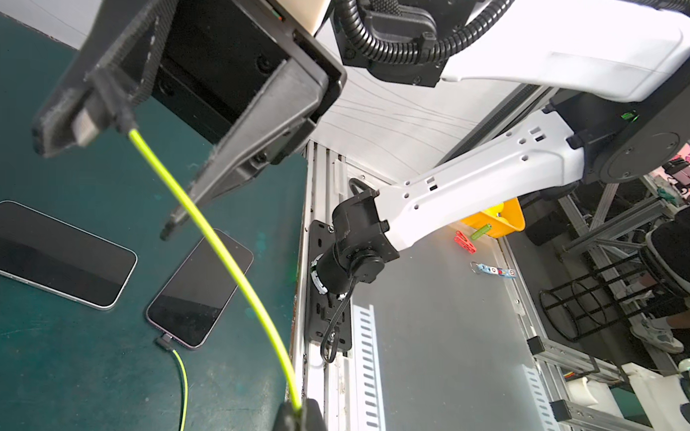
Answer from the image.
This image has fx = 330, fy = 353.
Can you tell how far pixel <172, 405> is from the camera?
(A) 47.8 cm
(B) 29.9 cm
(B)
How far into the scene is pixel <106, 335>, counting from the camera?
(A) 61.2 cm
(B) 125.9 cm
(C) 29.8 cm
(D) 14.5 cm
(C)
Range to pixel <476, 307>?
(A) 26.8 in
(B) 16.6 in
(A)
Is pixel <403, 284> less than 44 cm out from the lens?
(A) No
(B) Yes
(A)
